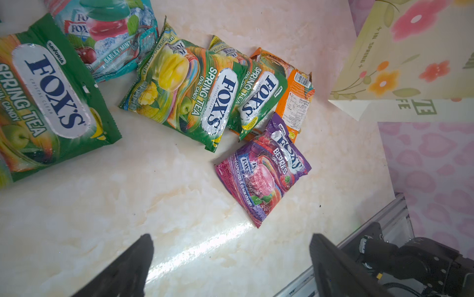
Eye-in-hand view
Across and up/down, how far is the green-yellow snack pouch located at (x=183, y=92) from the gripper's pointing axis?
left by 6.2 cm, up by 5.0 cm
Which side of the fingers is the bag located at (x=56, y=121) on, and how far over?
left by 19.0 cm
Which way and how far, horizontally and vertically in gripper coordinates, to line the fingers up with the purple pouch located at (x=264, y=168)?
right by 5.8 cm, down by 6.2 cm
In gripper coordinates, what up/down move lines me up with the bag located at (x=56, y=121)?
up by 3.1 cm
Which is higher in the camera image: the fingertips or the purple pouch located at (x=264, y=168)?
the purple pouch located at (x=264, y=168)
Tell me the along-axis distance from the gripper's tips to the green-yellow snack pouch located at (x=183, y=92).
roughly 17.6 cm
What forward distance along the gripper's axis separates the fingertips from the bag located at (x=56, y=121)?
roughly 11.8 cm
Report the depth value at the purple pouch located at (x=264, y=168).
roughly 27.2 cm
